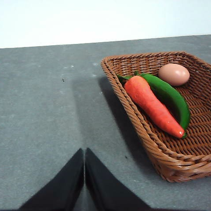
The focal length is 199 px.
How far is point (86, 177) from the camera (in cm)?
11.1
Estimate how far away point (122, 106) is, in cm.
38.0
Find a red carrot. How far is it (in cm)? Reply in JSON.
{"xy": [152, 106], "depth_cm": 30.7}
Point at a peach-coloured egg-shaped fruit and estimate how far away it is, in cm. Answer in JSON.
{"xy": [174, 74], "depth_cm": 39.3}
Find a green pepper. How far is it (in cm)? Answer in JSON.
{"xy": [171, 97], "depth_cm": 33.2}
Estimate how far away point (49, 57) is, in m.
0.61
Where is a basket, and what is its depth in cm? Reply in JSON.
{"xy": [138, 127], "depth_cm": 23.2}
